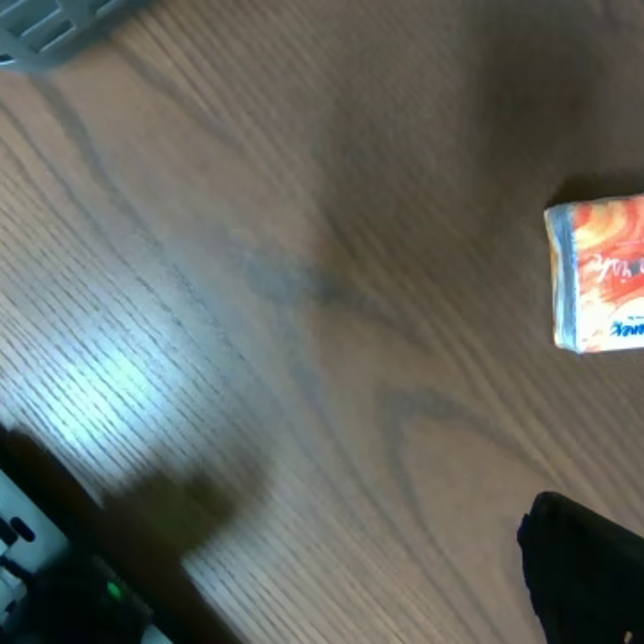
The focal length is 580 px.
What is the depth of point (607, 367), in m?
0.307
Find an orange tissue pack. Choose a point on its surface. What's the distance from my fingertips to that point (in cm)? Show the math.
Where the fingertips would meet: at (230, 529), depth ≈ 9.5 cm
Orange tissue pack: at (612, 233), depth ≈ 27.1 cm
Forward = object depth − fingertip depth = 27.1 − 9.5 = 17.6 cm
Right of the fingertips ≈ 17.8 cm
Down from the fingertips ≈ -7.6 cm
Distance = √(forward² + right² + down²) = √(17.6² + 17.8² + (-7.6)²) = 26.2 cm
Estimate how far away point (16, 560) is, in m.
0.293
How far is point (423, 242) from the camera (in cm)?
30.6
